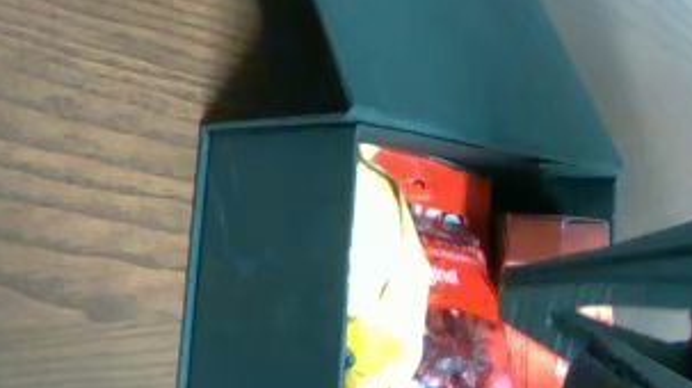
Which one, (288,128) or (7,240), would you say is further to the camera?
(288,128)

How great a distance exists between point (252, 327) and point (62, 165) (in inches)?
3.59

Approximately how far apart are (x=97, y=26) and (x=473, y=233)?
0.614 ft

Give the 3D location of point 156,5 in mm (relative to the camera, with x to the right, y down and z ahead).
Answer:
(-75, -74, 280)

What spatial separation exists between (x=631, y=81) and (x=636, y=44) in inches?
1.23

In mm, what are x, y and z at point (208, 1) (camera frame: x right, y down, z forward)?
(-57, -80, 300)

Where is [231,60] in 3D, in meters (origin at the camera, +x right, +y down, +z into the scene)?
(-0.049, -0.057, 0.310)

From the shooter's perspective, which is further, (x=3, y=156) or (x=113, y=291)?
(x=113, y=291)

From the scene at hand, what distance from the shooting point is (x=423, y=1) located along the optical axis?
321mm

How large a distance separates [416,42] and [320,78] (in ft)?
0.213

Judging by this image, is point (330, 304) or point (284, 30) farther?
point (284, 30)

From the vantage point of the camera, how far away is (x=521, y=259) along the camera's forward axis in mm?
346

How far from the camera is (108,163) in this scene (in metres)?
0.268

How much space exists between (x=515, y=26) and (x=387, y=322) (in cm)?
18.1

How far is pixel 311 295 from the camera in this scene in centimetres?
25.8

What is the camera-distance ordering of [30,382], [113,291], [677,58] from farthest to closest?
1. [677,58]
2. [113,291]
3. [30,382]

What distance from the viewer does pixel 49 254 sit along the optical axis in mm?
251

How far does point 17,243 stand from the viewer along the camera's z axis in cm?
24.2

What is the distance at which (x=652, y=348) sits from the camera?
26.1 cm

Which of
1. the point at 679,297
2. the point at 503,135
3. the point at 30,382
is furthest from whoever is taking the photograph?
the point at 503,135

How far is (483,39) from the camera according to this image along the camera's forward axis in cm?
34.5

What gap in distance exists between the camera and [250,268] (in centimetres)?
28.1

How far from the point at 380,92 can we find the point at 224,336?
110mm
